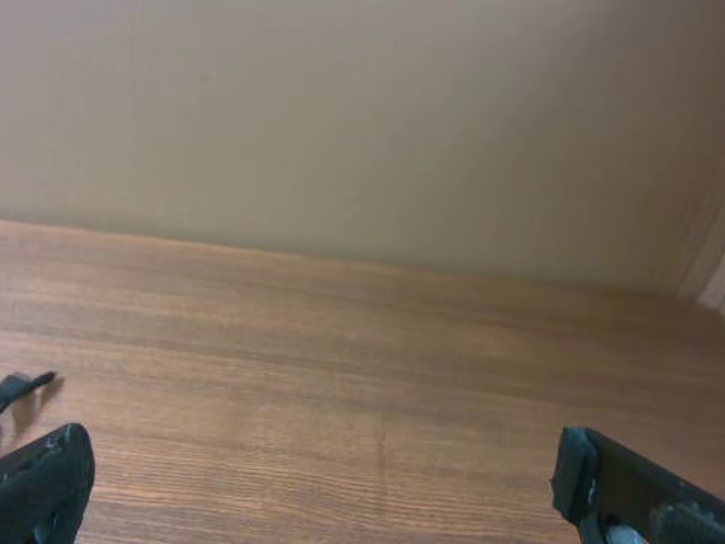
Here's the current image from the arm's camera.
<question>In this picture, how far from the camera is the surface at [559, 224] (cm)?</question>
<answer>65.2 cm</answer>
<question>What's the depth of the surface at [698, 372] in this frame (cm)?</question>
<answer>52.0 cm</answer>
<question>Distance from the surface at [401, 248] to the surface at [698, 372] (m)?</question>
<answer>0.349 m</answer>
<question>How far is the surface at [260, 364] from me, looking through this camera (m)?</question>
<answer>0.414 m</answer>
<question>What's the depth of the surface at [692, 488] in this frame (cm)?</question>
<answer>7.1 cm</answer>
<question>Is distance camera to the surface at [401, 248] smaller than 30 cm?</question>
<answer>Nope</answer>
